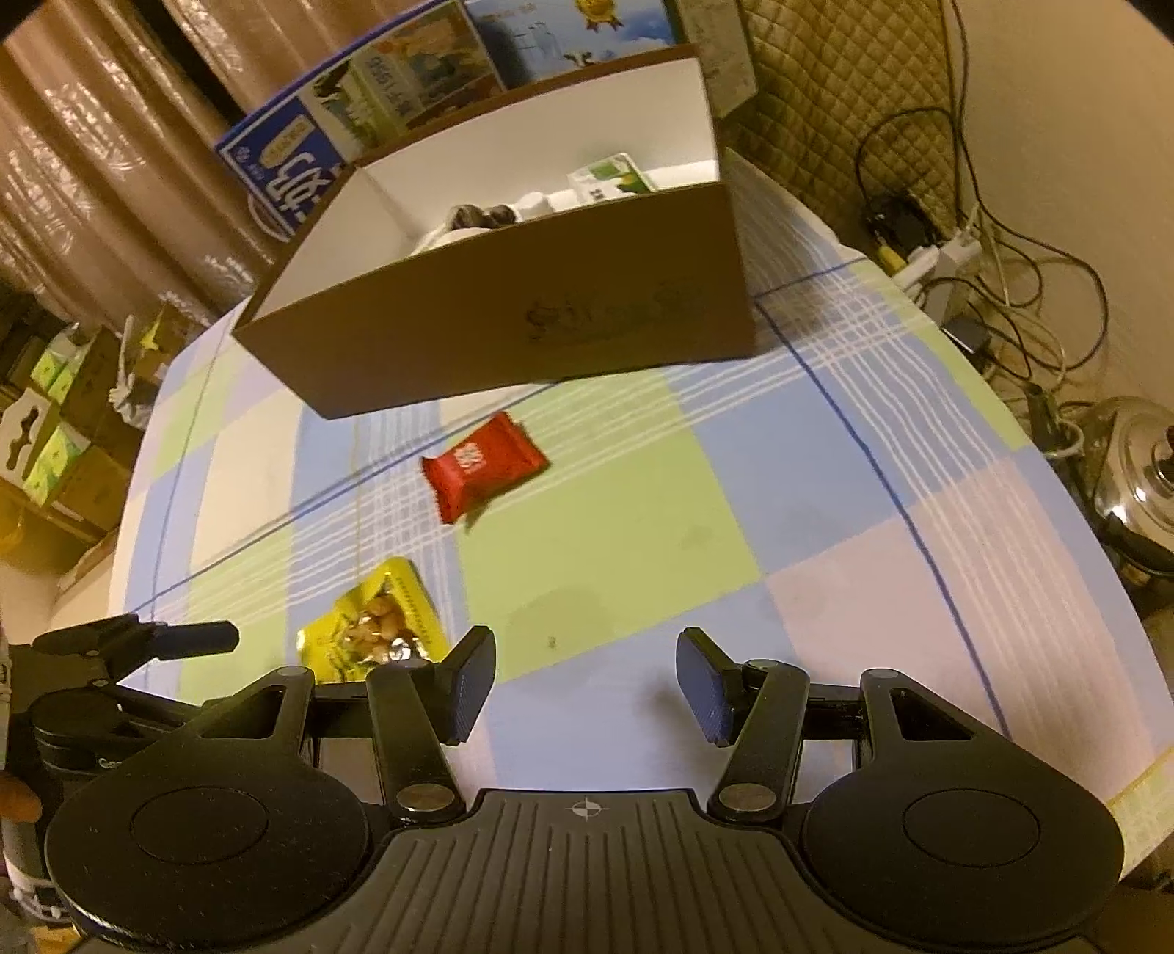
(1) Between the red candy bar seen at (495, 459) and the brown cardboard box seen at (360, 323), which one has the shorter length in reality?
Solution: the red candy bar
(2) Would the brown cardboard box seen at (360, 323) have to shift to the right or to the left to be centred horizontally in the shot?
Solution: right
